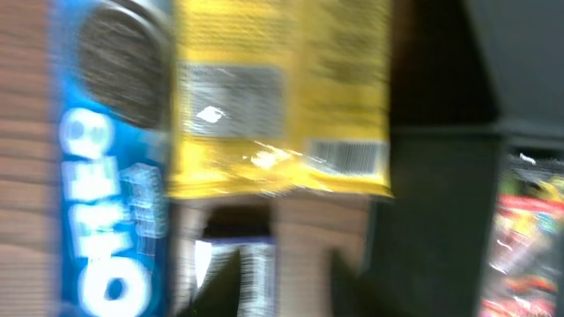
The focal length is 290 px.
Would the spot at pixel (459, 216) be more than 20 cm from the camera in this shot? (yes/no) no
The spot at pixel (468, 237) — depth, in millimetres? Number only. 112
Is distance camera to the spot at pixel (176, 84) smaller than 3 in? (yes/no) no
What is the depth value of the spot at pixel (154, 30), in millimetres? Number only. 112
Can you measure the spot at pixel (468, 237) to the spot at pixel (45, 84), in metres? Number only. 0.199
